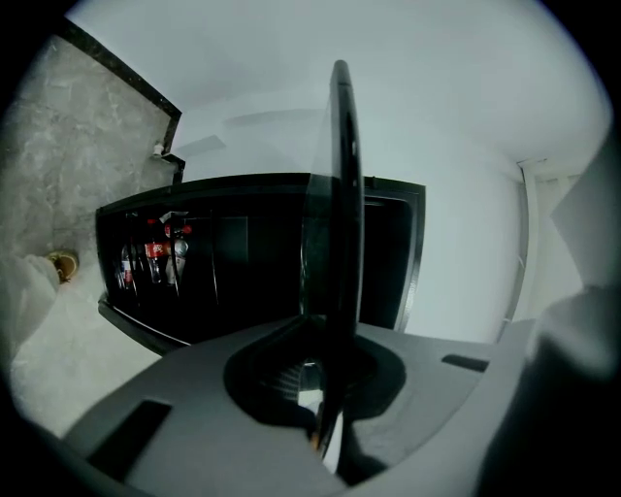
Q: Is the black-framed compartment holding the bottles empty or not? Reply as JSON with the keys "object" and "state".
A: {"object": "black-framed compartment", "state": "not empty"}
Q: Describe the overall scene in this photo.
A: A wide fisheye view shows a dark, black-framed compartment against a white wall, with a few bottles inside it at the left. A grey gripper part fills the bottom of the view, and a tall thin dark object stands upright in the middle. Grey marbled flooring is visible on the left.
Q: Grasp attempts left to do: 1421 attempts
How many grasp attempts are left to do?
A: There are 1421 grasp attempts left to do.
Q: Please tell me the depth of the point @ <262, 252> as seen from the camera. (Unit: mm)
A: 516
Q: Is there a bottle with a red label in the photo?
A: Yes, a bottle with a red label can be seen on the left side.
